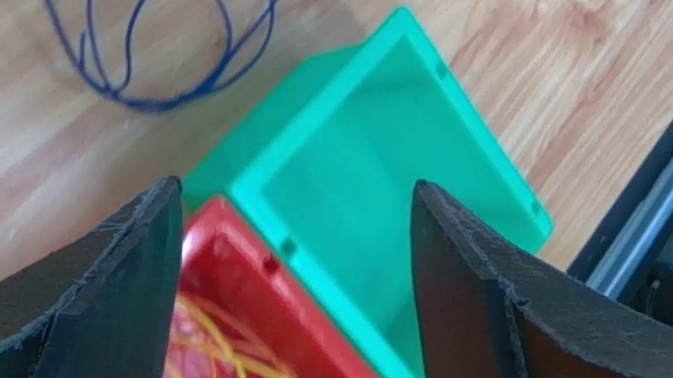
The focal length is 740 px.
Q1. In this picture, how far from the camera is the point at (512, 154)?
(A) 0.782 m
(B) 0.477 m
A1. B

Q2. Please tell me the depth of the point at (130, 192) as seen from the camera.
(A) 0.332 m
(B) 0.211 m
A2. A

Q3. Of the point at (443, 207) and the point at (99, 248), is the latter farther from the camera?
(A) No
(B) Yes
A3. A

